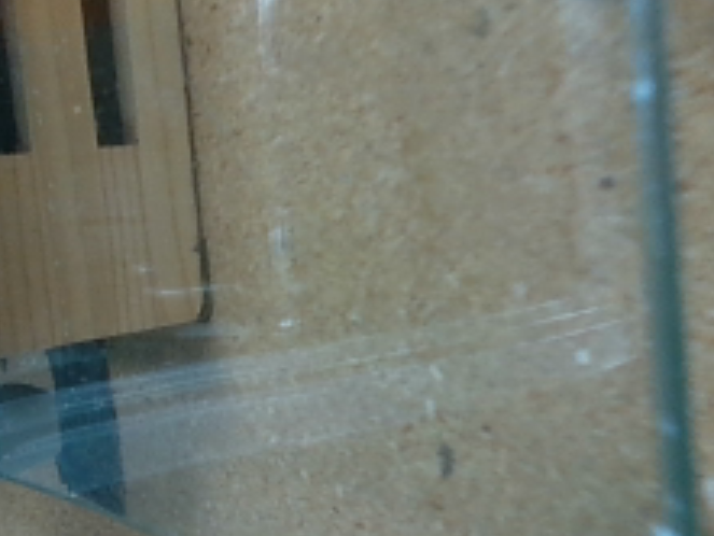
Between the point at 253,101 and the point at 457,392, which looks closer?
the point at 457,392

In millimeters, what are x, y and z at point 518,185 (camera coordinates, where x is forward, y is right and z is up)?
(158, 25, 13)

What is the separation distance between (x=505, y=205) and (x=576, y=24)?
0.099 ft

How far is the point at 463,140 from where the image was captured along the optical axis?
0.17m

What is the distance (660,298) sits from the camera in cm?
13.9

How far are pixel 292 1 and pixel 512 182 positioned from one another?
0.07 m

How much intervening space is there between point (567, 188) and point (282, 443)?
10.4 cm

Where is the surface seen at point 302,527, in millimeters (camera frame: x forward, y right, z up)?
(225, -13, -60)

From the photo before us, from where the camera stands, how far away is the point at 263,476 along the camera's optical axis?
9.31 inches

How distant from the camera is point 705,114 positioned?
13.1 cm

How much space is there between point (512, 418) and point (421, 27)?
68mm

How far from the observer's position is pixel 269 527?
0.24 m

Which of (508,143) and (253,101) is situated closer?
(508,143)

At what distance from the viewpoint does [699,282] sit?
13.4cm

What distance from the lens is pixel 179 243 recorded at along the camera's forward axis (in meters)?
0.23

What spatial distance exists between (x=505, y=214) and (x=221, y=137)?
0.09 meters

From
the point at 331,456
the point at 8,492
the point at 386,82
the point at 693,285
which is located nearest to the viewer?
the point at 693,285

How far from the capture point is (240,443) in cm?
24.3

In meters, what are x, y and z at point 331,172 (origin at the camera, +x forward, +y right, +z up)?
(0.197, -0.005, 0.019)

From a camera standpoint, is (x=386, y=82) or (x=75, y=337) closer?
(x=386, y=82)

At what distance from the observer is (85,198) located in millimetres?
221

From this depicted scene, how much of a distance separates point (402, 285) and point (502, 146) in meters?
0.04

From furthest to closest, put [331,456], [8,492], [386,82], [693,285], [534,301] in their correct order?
[8,492], [331,456], [386,82], [534,301], [693,285]
